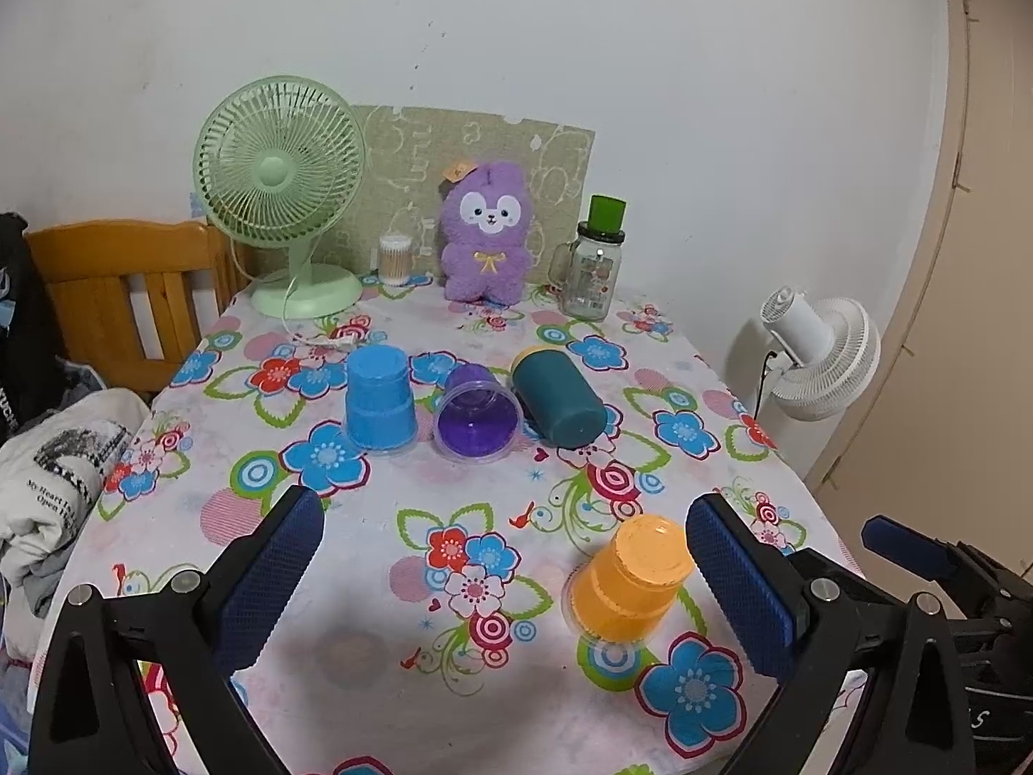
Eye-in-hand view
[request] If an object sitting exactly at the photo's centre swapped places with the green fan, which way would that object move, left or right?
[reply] Left
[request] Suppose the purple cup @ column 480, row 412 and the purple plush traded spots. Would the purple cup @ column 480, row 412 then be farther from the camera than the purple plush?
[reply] Yes
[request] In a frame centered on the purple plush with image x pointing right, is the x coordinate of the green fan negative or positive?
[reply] Negative
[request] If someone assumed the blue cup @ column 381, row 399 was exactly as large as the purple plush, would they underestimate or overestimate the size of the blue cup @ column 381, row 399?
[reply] Overestimate
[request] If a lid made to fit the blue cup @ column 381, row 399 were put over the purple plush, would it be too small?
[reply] Yes
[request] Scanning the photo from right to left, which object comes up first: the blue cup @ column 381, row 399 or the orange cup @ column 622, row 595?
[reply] The orange cup
